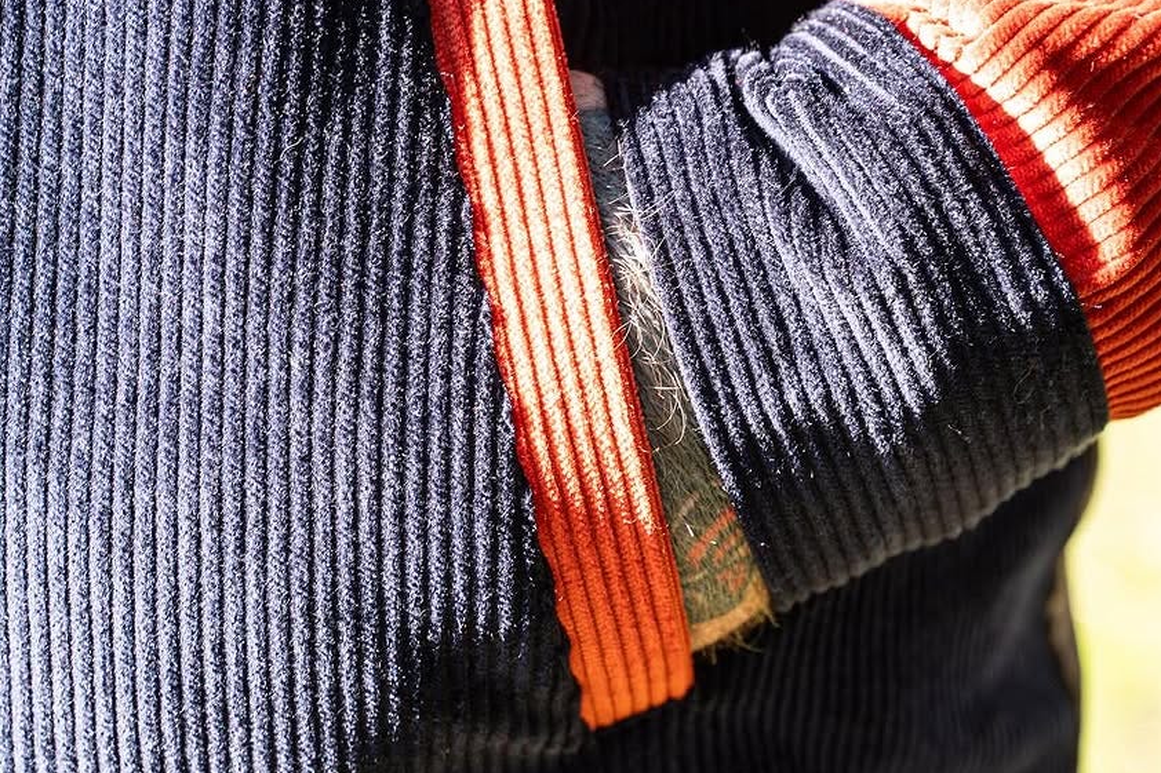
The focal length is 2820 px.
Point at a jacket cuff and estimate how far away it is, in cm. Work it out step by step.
Pixel: (851, 295)
Edges: (750, 48), (952, 535)
Size in pixels = sqrt((952 - 750)^2 + (535 - 48)^2) = 527 px
Real size ≈ 10.1 cm
Distance from the camera = focal length * real size / size in pixels = 2820 * 10.1 / 527 = 54.0 cm
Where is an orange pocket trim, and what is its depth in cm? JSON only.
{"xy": [549, 295], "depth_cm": 53.1}
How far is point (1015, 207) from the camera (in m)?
0.538
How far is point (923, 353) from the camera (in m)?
0.533
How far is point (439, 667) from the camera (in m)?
0.526
